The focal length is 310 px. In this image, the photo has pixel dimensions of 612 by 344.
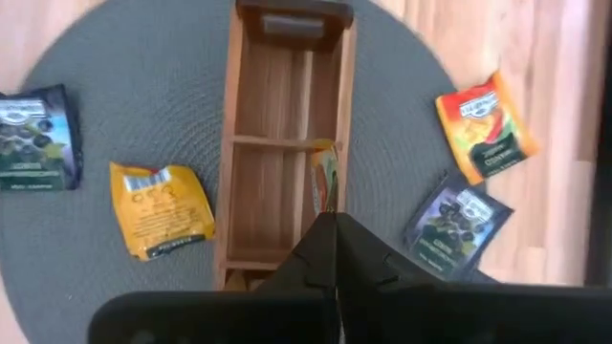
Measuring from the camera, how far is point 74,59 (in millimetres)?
228

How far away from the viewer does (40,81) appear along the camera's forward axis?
22.5cm

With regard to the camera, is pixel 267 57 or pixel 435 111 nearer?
pixel 267 57

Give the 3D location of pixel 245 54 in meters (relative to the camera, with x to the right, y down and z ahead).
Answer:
(-0.038, -0.078, 0.201)

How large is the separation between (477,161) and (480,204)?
0.115ft

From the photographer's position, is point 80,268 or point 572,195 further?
point 572,195

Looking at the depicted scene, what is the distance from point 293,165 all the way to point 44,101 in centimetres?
17.8

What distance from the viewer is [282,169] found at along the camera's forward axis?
9.18 inches

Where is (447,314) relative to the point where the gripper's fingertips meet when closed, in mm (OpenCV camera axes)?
(7, -1, -72)

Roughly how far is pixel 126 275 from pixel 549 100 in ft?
1.216

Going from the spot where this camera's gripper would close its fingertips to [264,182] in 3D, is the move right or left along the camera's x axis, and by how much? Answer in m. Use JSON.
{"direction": "left", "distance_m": 0.040}

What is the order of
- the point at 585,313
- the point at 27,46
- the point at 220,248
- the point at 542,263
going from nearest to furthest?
1. the point at 585,313
2. the point at 220,248
3. the point at 27,46
4. the point at 542,263

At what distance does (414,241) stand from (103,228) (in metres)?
0.238

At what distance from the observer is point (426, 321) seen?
4.2cm

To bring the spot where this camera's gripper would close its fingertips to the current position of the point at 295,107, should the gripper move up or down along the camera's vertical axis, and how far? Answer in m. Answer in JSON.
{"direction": "up", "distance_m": 0.069}

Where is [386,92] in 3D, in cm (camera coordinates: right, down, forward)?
(6.7, -6.6, 24.8)

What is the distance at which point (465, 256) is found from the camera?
0.248 metres

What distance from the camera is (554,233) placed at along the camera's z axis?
262mm

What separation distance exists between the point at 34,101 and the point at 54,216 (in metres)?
0.082

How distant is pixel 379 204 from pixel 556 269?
16.6 cm

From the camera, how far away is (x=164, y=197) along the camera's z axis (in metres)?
0.215

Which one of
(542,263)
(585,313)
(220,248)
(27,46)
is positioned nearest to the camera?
(585,313)

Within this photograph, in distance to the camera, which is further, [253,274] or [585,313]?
[253,274]

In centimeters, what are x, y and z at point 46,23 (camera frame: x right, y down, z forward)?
(-19.0, -11.2, 22.7)

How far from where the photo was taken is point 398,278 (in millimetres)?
63

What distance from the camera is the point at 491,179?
256 millimetres

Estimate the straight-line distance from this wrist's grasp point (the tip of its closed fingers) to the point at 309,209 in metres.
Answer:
0.121
